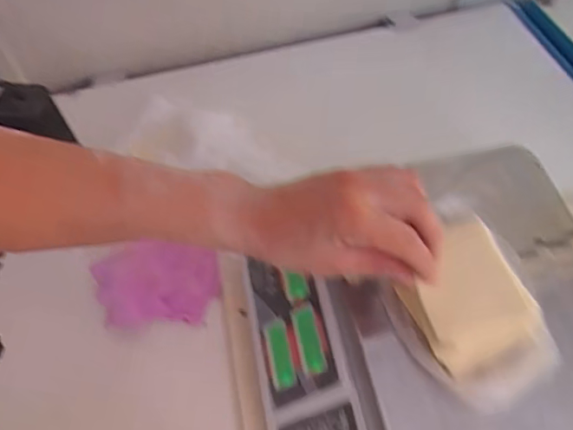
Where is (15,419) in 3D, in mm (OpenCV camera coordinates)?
(-269, 203, 517)

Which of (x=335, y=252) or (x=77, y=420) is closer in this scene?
(x=335, y=252)

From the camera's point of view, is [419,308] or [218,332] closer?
[419,308]

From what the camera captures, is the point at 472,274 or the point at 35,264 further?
the point at 35,264

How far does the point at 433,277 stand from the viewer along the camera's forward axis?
0.391 metres

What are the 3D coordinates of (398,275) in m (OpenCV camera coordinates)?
(0.085, 0.046, 0.384)

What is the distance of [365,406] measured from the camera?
41.3 centimetres

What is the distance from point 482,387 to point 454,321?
5.8cm

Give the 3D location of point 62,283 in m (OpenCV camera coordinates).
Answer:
(-0.272, 0.084, 0.632)

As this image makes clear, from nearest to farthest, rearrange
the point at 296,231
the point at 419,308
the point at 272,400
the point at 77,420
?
the point at 296,231 < the point at 419,308 < the point at 272,400 < the point at 77,420

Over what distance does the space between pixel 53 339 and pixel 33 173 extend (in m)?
0.278

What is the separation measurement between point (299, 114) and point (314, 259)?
0.639 m

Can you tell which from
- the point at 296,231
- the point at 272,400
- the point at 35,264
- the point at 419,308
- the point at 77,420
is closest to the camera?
the point at 296,231

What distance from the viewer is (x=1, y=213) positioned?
0.348 metres

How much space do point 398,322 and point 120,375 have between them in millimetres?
306

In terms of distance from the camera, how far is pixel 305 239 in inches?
13.85

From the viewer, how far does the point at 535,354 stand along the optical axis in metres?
0.378

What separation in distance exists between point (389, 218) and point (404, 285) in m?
0.066

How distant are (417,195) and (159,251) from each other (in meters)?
0.307

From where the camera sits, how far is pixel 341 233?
0.350 m

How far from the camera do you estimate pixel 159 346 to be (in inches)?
21.71

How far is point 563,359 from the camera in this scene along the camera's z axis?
380 millimetres

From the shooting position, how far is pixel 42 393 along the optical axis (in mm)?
530
